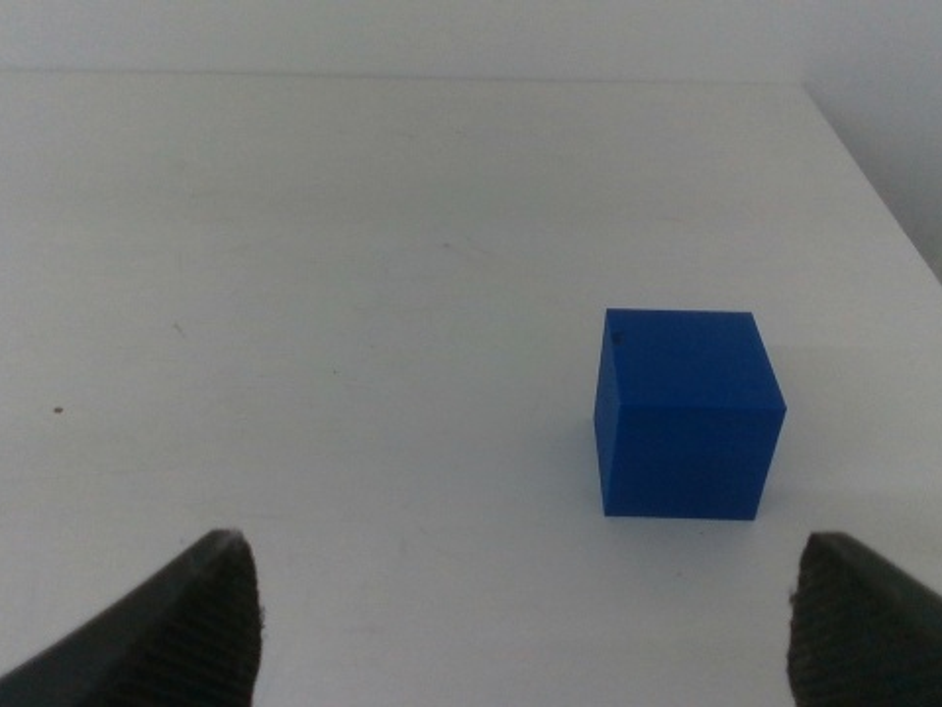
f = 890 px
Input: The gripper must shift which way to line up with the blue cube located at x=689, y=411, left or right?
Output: Looks like right.
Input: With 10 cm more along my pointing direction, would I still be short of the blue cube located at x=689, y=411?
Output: Yes
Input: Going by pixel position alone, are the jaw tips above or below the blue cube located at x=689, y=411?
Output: The jaw tips appear below the blue cube located at x=689, y=411 in the photo.
